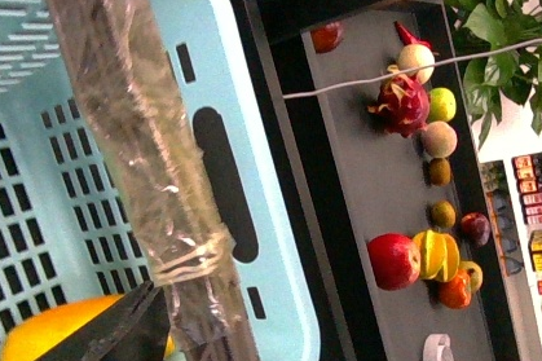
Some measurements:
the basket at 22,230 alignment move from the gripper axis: 23.6 centimetres left, 13.9 centimetres down
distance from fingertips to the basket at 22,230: 36.8 centimetres
